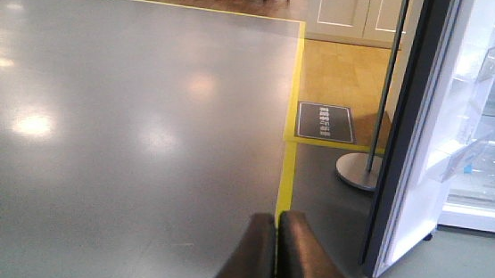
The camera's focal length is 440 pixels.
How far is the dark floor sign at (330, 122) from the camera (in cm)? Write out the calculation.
Real span ≈ 28.3 cm
Endpoints: (297, 118), (351, 125)
Span in the image = √((351 − 297)² + (125 − 118)²) = 54 px
Depth = focal length × real span ÷ span in the image = 440 × 28.3 ÷ 54 = 230.6 cm
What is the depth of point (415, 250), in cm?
148.6
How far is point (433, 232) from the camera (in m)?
1.56
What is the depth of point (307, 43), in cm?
359.4
